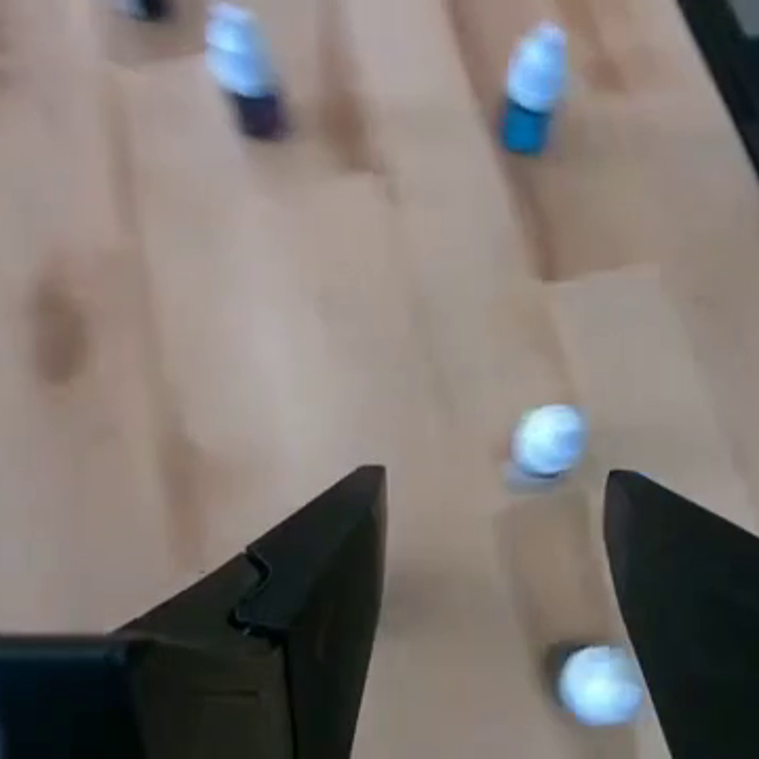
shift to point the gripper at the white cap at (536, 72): right by 18 mm, then up by 75 mm
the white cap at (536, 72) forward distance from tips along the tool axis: 141 mm
